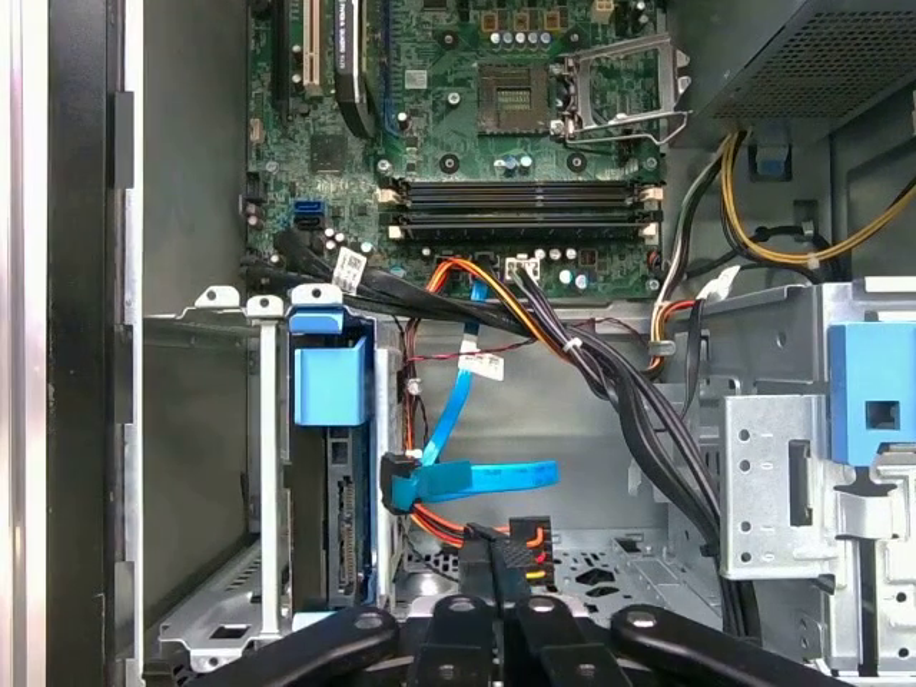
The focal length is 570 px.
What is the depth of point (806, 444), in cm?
18.6
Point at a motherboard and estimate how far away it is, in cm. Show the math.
Pixel: (424, 132)
Opposite edges: (250, 137), (661, 150)
Span in pixels = sqrt((661 - 250)^2 + (150 - 137)^2) = 411 px
True span: about 24.1 cm
Distance from the camera = focal length * true span / span in pixels = 570 * 24.1 / 411 = 33.4 cm
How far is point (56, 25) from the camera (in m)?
0.177
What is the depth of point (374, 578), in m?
0.202
